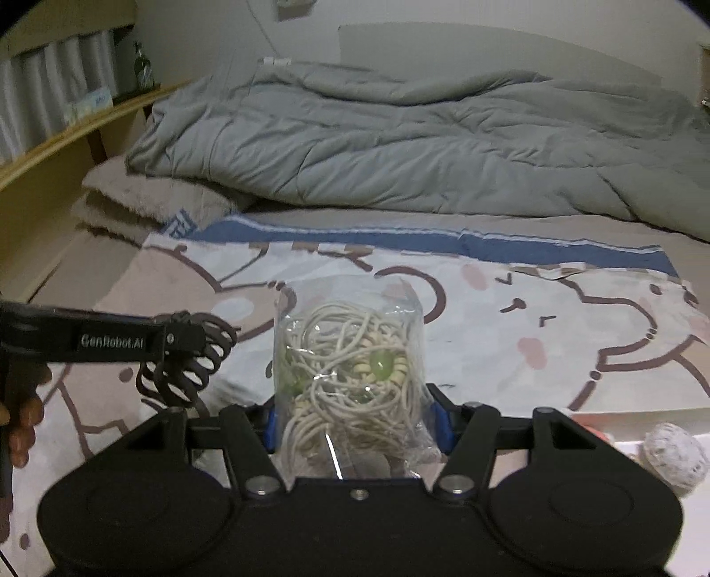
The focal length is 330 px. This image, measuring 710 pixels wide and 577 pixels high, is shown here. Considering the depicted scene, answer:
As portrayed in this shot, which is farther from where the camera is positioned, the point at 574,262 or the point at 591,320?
the point at 574,262

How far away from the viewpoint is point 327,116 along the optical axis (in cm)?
66.3

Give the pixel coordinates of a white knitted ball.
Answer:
(675,457)

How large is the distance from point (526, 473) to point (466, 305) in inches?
13.30

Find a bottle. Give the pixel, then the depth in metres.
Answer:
(143, 67), 0.794 metres

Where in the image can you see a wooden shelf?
(67,133)

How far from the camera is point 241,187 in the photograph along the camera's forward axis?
612mm

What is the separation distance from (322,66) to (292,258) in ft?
2.410

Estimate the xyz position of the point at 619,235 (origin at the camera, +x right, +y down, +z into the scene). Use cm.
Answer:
(49.7, -14.0, 48.4)

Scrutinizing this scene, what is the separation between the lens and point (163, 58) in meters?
0.873

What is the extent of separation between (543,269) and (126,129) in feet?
4.000

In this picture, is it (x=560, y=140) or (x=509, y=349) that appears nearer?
(x=509, y=349)

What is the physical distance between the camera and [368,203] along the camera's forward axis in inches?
23.88

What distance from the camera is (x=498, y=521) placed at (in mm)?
43

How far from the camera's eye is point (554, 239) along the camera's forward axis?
0.486 meters

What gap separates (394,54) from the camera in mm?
818

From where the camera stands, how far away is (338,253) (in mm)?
459

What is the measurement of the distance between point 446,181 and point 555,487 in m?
0.598

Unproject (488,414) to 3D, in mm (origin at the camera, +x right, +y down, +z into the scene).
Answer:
(37, 31, 88)

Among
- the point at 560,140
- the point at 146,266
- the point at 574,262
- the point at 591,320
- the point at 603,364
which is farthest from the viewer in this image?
the point at 560,140

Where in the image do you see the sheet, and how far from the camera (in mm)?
[533,320], 352 mm
